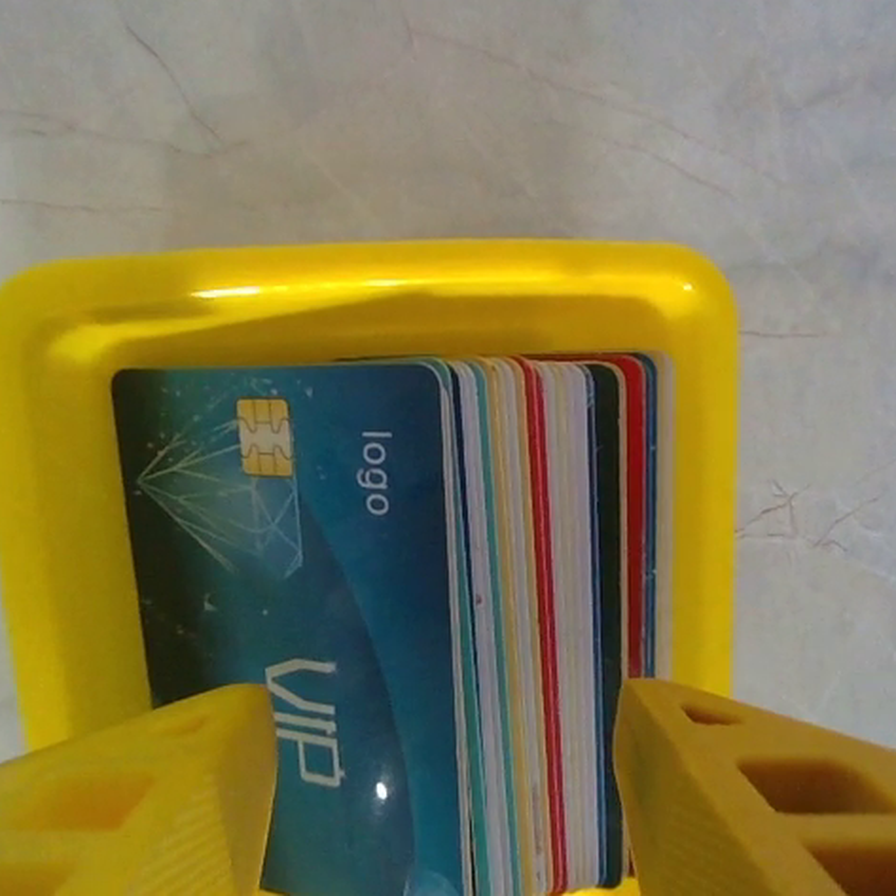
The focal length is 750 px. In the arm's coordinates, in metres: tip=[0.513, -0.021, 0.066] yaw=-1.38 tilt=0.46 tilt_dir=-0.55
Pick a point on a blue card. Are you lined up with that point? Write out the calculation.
Blue card: at (292, 497)
Going straight down, the gripper lands at: (436, 712)
Gap right in the image ≈ -0.016 m
Gap up in the image ≈ 0.029 m
Image right, in the arm's axes = (cos(yaw), sin(yaw)) = (cos(-1.38), sin(-1.38)) = (0.190, -0.982)
Image up, in the arm's axes = (-sin(yaw), cos(yaw)) = (0.982, 0.190)
Move = gap right × image right + gap up × image up = -0.016 × (0.190, -0.982) + 0.029 × (0.982, 0.190) = (0.025, 0.021) m
New position = tip + move = (0.513, -0.021) + (0.025, 0.021) = (0.538, 0.000) m
Length of the move = √(0.025² + 0.021²) = 0.033 m
Lined up (within 0.02 m)? 0.033 ≥ 0.02, so no
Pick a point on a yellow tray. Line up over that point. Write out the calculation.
Yellow tray: at (72, 322)
Going straight down, the gripper lands at: (436, 712)
Gap right in the image ≈ -0.044 m
Gap up in the image ≈ 0.051 m
Image right, in the arm's axes = (cos(yaw), sin(yaw)) = (cos(-1.38), sin(-1.38)) = (0.190, -0.982)
Image up, in the arm's axes = (-sin(yaw), cos(yaw)) = (0.982, 0.190)
Move = gap right × image right + gap up × image up = -0.044 × (0.190, -0.982) + 0.051 × (0.982, 0.190) = (0.042, 0.053) m
New position = tip + move = (0.513, -0.021) + (0.042, 0.053) = (0.555, 0.032) m
Length of the move = √(0.042² + 0.053²) = 0.068 m
Lined up to begin with (within 0.02 m)? 0.068 ≥ 0.02, so no
